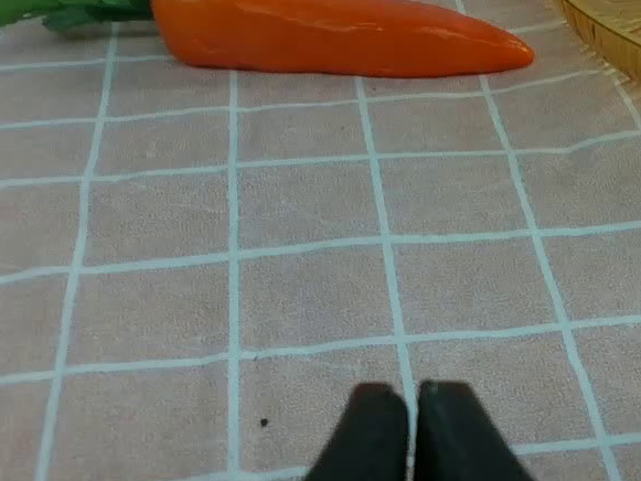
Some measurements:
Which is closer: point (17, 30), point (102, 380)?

Pretty sure it's point (102, 380).

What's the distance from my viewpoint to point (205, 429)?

I'd estimate 26.7 cm.

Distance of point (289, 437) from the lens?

About 26.4 cm.

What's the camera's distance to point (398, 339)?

28.6 cm or so.

